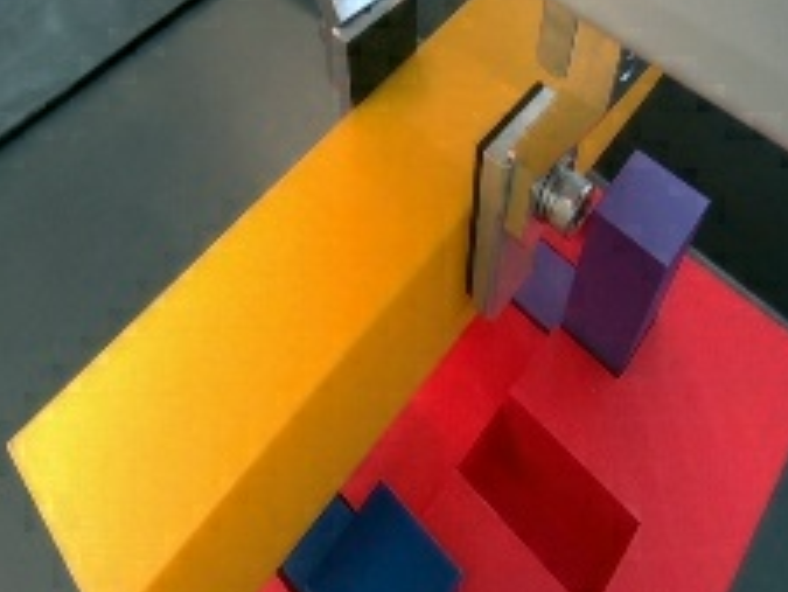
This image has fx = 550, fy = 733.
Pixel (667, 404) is 5.4 cm above the table.
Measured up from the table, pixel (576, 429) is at 5.4 cm.
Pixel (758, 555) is 0.0 cm above the table.
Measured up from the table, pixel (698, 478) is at 5.4 cm.
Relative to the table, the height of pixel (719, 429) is 5.4 cm.
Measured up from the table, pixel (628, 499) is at 5.4 cm.
